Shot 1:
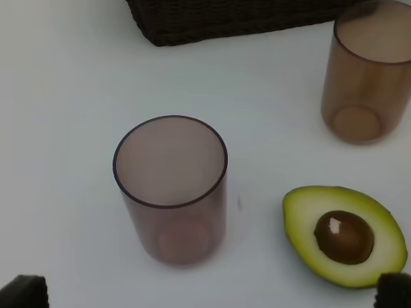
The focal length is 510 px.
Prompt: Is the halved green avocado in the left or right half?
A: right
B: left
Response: A

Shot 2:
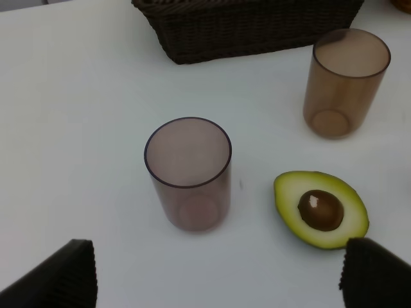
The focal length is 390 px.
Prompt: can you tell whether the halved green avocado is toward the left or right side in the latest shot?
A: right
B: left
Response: A

